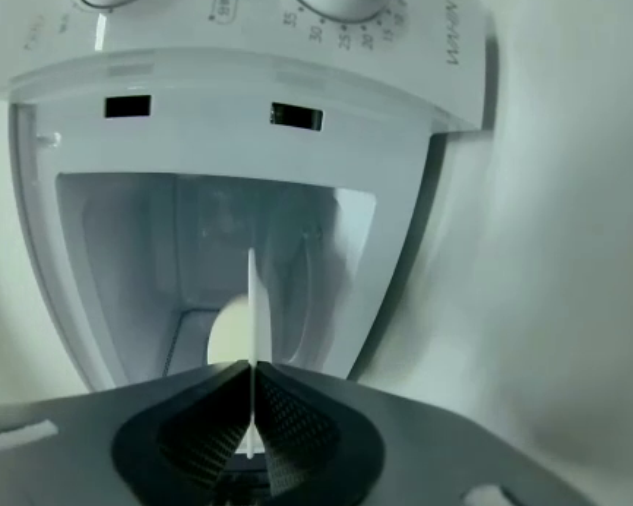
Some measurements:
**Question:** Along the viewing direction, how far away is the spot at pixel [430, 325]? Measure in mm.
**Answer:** 142

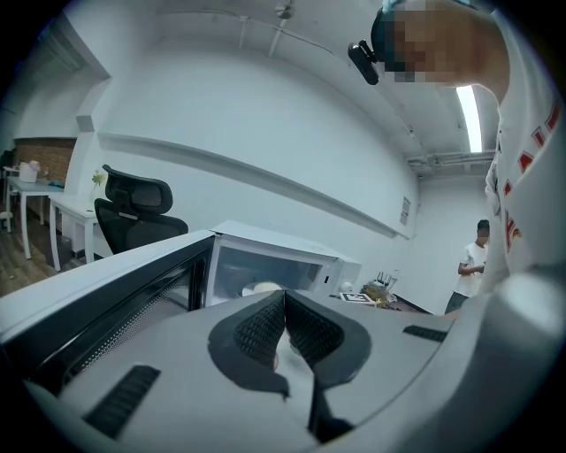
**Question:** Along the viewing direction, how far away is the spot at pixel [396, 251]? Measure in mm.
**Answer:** 2440

